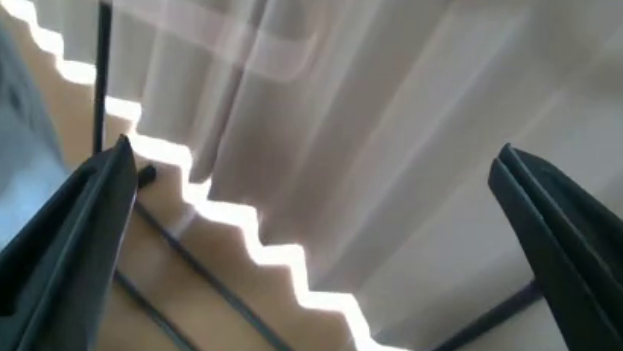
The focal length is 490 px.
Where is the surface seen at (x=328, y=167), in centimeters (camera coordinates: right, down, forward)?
(3.5, -1.6, 103.4)

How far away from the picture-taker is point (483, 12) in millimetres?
709

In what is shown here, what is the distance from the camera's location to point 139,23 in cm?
109.7

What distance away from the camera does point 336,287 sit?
4.137 feet

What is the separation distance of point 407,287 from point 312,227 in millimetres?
258

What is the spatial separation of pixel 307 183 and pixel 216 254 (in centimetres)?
29.7

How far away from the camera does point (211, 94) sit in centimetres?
110.3

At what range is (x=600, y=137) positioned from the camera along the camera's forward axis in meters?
0.731

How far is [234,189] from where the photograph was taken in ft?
4.086

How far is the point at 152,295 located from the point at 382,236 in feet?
1.722

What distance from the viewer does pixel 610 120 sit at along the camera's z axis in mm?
715

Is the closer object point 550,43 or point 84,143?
point 550,43

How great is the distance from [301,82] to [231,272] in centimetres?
50.3

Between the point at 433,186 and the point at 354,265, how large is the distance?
1.110 ft

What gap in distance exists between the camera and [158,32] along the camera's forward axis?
1069mm

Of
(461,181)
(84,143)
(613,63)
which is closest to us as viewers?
(613,63)

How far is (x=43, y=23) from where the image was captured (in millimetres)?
1288

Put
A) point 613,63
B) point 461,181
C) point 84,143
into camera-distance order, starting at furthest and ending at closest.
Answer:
point 84,143 > point 461,181 > point 613,63

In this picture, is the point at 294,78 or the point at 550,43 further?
the point at 294,78

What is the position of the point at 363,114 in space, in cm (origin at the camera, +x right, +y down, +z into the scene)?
(9.4, -11.0, 91.1)

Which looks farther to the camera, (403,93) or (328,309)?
(328,309)

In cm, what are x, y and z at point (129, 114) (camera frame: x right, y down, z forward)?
(-48.0, -16.1, 128.2)

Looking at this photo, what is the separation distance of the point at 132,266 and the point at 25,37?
2.528 ft
